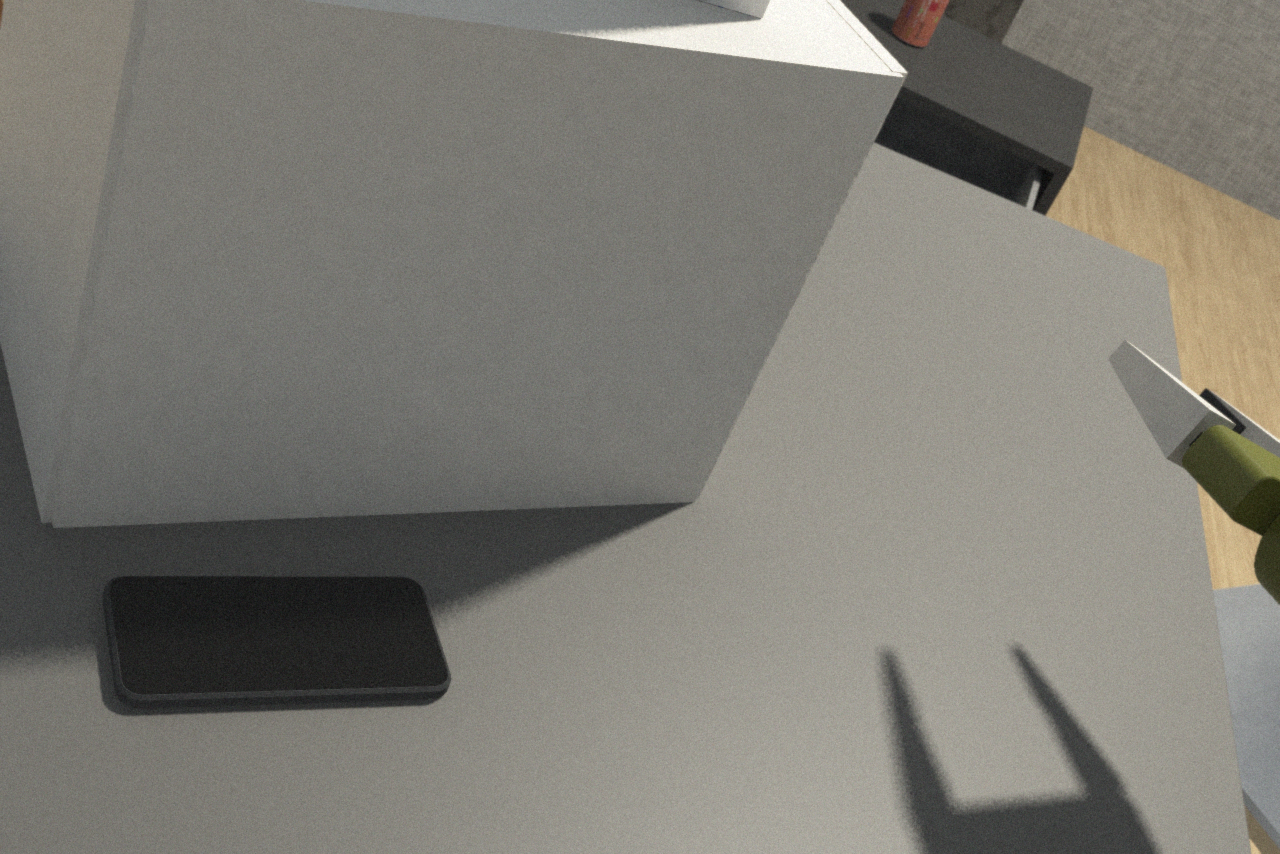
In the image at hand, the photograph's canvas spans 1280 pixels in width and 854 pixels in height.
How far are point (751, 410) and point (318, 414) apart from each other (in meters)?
0.326

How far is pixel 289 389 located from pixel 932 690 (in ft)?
1.194

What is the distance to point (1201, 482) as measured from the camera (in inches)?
29.96

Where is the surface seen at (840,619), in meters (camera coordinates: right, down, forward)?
(0.106, 0.102, 0.873)

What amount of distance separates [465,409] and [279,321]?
114 mm

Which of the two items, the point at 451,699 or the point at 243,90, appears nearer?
the point at 243,90

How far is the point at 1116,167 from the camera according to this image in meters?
3.940

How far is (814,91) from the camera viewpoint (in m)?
0.737

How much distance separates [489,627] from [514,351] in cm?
13.1

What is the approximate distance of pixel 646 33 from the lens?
691 mm

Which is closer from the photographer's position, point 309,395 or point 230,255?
point 230,255

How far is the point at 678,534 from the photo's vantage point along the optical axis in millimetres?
881

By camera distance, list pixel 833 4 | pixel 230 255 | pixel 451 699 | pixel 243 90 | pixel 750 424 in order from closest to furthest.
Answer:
1. pixel 243 90
2. pixel 230 255
3. pixel 451 699
4. pixel 833 4
5. pixel 750 424

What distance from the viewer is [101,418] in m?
0.701

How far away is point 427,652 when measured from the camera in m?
0.741

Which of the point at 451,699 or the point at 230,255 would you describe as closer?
the point at 230,255

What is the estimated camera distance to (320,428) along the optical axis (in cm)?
75.6

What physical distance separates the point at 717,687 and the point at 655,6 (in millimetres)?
322

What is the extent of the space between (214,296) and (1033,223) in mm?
840

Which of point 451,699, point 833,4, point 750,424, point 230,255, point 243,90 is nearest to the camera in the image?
point 243,90

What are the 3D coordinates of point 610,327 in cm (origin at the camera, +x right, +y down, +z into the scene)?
(-1.4, -4.7, 78.7)

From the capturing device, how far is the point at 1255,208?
404.8cm

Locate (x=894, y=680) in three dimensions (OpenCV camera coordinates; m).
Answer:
(0.131, 0.131, 0.850)
